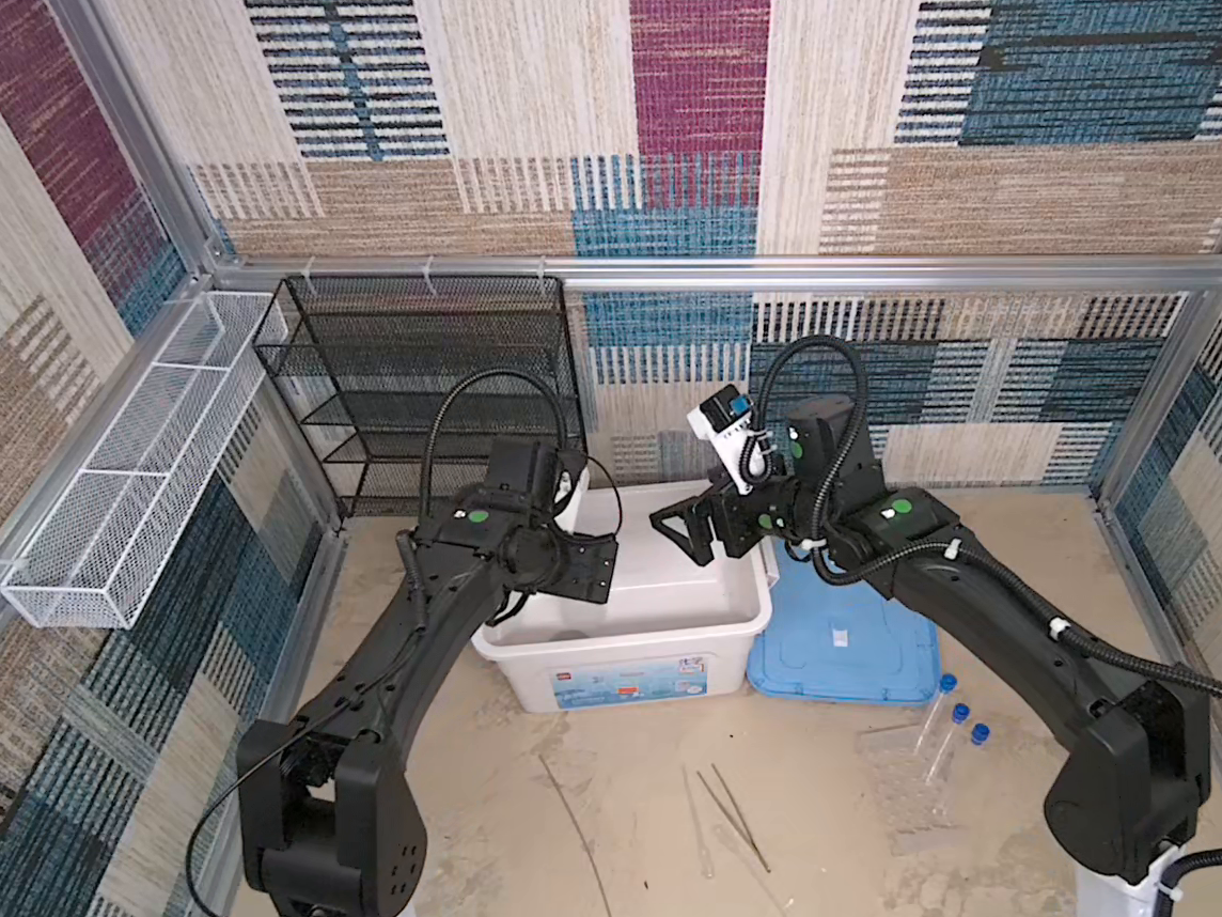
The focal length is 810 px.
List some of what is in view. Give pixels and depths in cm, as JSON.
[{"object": "metal tweezers", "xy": [746, 833], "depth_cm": 90.1}, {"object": "white wire mesh basket", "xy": [100, 562], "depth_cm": 71.1}]
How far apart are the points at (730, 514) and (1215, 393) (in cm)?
72.4
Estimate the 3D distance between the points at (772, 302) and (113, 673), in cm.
84.1
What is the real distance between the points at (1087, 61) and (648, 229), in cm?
48.4
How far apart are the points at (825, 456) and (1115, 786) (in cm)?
32.0
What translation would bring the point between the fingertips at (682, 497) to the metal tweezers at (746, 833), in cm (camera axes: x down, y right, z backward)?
36.6, 7.0, -6.8
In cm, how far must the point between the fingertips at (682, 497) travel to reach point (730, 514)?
10.9
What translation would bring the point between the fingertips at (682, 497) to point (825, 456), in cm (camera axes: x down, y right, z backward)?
-1.7, 11.9, 16.8
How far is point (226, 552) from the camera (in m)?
0.990
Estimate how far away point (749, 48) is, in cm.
80.2
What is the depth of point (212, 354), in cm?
92.0
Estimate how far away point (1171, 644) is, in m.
1.126
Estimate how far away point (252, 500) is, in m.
1.051
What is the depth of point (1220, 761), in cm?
100.9
